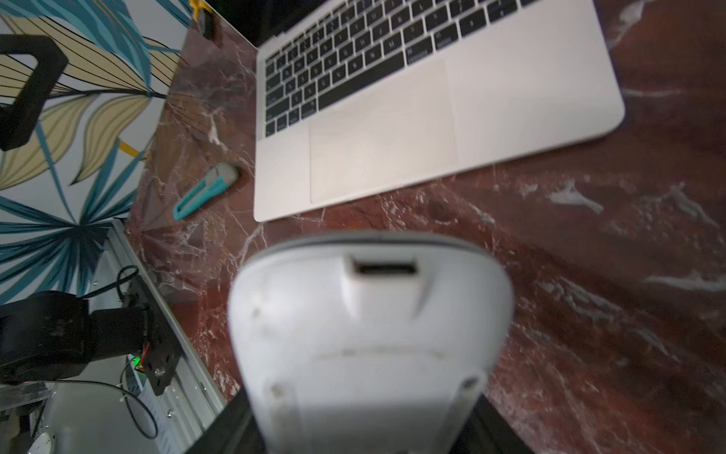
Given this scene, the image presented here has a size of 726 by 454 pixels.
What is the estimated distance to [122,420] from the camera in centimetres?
39.9

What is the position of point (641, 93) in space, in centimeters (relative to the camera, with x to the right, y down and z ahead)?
(15.8, -6.7, 14.1)

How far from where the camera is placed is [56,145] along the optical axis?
0.464 metres

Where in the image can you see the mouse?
(370, 334)

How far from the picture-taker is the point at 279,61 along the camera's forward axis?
305 mm

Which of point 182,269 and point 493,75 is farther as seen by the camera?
point 182,269

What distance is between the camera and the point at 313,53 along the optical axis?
0.274 metres

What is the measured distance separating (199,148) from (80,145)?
295 millimetres

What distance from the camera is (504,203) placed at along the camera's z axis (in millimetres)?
168

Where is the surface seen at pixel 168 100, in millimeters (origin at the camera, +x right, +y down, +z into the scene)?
(-368, -224, 496)

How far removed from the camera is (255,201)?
0.293 metres

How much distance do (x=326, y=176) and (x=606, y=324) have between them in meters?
0.215

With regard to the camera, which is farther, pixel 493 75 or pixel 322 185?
pixel 322 185

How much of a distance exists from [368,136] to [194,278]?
1.012 ft

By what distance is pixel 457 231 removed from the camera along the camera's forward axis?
0.181 meters

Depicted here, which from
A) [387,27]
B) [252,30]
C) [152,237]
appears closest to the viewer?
[387,27]

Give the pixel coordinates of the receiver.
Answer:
[386, 269]

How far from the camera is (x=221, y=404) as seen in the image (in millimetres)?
83

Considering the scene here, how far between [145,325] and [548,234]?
0.499 metres
